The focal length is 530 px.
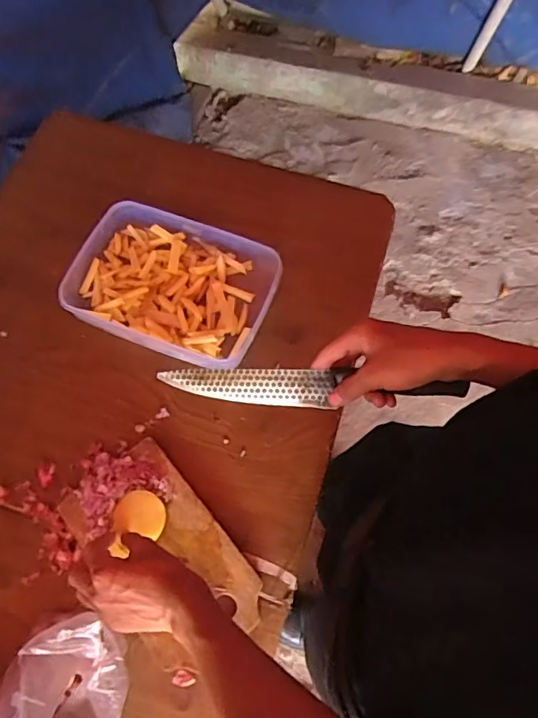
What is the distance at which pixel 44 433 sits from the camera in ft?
2.254

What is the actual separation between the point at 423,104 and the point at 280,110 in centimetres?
55.4

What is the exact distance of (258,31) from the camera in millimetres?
1982

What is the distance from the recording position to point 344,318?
756 millimetres

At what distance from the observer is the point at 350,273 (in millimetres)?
781

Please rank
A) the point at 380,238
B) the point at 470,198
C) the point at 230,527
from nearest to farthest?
the point at 230,527 → the point at 380,238 → the point at 470,198

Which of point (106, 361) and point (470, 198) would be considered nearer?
point (106, 361)

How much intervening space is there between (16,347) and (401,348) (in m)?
0.548

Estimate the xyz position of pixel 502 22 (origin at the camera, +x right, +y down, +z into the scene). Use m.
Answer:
(0.711, -1.024, 1.613)

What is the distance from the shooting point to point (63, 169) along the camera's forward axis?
0.849 metres

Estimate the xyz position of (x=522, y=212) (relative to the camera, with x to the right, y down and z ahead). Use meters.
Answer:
(0.882, -0.512, 1.846)

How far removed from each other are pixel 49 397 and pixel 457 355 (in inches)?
21.00

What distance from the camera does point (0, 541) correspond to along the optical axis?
0.625m

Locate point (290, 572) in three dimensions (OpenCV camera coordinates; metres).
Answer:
(0.025, 0.249, 0.618)

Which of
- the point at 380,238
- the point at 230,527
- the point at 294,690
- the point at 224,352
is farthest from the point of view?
the point at 380,238

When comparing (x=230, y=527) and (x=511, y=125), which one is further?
(x=511, y=125)

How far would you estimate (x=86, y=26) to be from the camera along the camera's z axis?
146.1 centimetres

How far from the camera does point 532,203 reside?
1.861 m

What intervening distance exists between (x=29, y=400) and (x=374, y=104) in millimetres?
1745

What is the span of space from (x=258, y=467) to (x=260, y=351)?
161 millimetres

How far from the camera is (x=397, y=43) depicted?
188.7 cm

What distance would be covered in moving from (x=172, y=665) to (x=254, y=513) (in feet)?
0.590

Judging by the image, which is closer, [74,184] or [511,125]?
[74,184]
